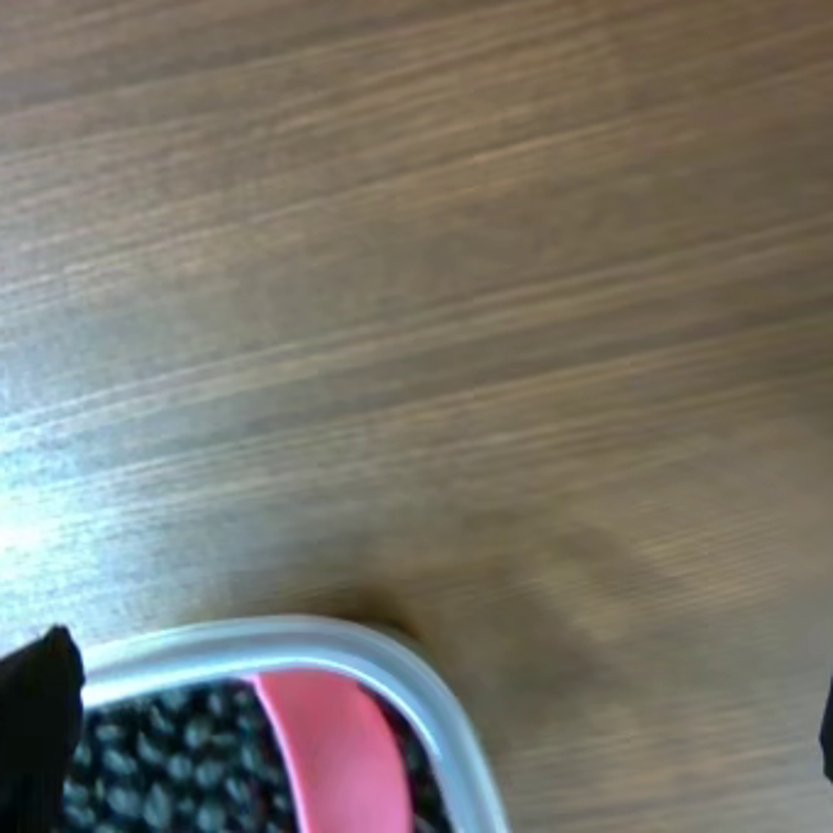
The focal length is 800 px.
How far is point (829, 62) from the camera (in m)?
0.24
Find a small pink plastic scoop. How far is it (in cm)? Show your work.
Position in the image: (331, 724)
Opposite edges: (286, 768), (392, 733)
Size in the image = sqrt((392 - 286)^2 + (768 - 733)^2) = 112 px
Physical size: about 3.0 cm
Depth = focal length * physical size / size in the image = 800 * 3.0 / 112 = 21.4 cm
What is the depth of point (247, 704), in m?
0.22
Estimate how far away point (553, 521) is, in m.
0.26
